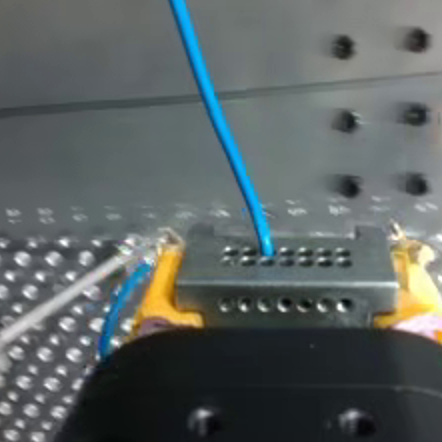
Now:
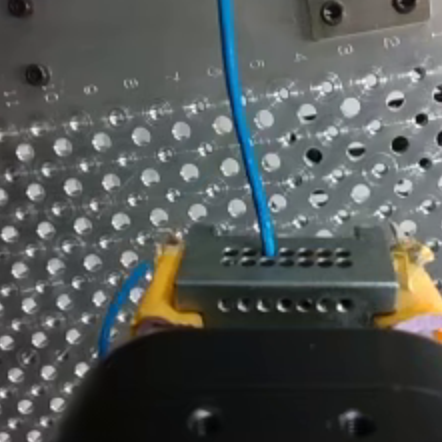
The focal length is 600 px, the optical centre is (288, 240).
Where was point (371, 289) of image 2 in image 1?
moved
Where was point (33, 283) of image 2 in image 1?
hidden
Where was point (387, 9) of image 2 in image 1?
out of view
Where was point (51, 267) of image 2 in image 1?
hidden
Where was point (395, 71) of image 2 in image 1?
out of view
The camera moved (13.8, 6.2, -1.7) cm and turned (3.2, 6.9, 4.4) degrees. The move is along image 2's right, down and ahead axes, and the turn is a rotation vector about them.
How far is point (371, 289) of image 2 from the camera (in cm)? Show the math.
Same point in image 1: it moved, so can't triangulate
Depth by eye: about 11.6 cm
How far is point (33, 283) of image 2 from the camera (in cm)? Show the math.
Same point in image 1: hidden, so can't triangulate
Depth by eye: about 34.3 cm
